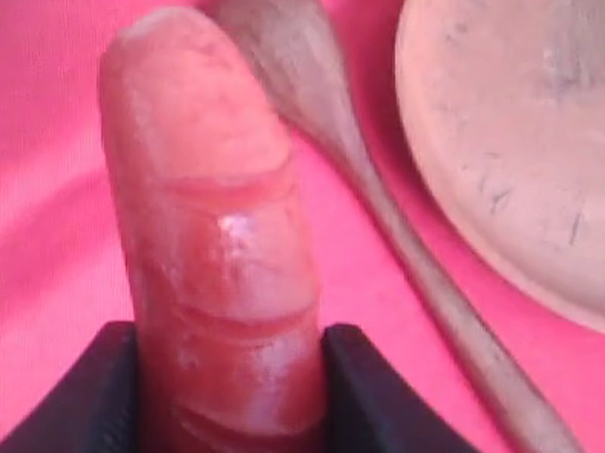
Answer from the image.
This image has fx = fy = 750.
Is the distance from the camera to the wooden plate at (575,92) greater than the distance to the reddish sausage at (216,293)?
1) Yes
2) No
1) Yes
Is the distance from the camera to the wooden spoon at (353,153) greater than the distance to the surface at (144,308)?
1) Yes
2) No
1) Yes
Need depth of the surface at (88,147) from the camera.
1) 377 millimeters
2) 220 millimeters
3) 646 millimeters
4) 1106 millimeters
2) 220 millimeters
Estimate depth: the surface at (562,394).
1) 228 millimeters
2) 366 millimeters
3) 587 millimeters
1) 228 millimeters
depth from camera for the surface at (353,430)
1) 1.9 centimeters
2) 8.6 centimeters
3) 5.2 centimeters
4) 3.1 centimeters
2) 8.6 centimeters
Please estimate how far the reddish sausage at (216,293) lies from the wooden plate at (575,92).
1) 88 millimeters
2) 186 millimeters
2) 186 millimeters
